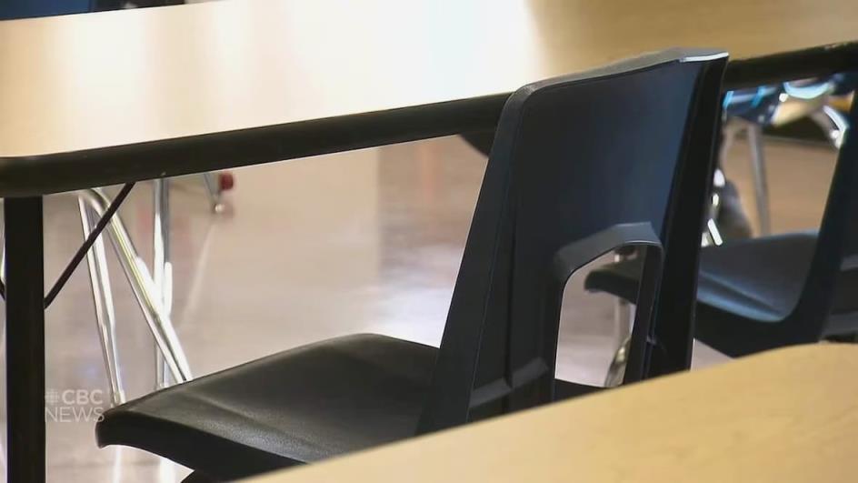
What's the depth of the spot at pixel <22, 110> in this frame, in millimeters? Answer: 1720 mm.
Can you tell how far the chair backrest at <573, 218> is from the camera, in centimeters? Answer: 171.4 cm.
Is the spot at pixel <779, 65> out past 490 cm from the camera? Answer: No.
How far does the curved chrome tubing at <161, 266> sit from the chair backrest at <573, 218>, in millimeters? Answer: 1186 mm.
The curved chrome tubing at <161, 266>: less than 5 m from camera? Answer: Yes.
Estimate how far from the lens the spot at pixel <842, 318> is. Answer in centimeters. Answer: 207.3 cm.
